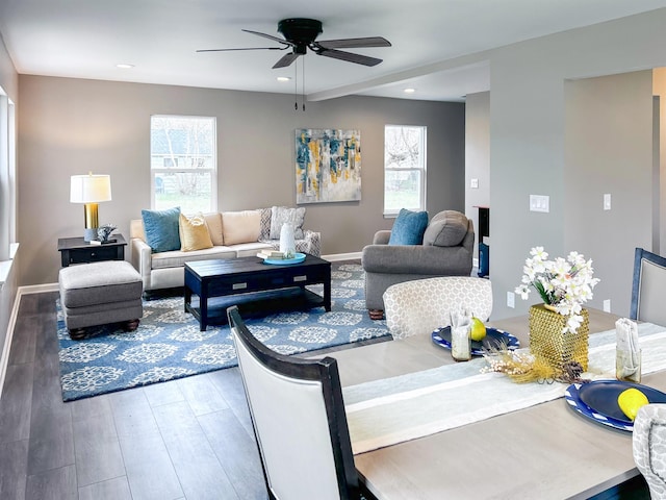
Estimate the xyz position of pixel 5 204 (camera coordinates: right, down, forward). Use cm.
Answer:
(-265, -37, 435)

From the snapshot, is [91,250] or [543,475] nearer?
[543,475]

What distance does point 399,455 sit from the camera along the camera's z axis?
1.21 meters

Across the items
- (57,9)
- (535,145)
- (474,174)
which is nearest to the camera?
(57,9)

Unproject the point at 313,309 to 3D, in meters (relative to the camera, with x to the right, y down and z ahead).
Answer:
(-0.19, 0.59, 5.30)

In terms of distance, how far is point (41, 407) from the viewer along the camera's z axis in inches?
124

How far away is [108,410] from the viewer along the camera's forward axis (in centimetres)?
311

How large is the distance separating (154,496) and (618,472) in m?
1.87

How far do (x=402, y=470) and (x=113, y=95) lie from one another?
6315 mm

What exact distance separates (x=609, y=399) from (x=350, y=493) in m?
0.80

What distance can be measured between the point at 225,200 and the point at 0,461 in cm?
492

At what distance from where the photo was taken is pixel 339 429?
1.06 meters

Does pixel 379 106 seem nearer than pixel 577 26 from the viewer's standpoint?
No

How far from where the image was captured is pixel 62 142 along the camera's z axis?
20.1ft

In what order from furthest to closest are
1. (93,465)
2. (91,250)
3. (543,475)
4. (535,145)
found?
(91,250)
(535,145)
(93,465)
(543,475)

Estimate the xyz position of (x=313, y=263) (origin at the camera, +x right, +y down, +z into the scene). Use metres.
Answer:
(-0.18, 0.12, 5.11)

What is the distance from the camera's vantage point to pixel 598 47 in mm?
3689

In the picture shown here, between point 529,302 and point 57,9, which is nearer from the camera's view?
point 57,9

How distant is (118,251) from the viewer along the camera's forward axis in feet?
18.5

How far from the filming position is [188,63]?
5.16m

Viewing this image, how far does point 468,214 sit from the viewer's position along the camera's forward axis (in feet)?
25.3

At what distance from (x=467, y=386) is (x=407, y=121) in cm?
729

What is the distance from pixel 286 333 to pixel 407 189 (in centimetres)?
473
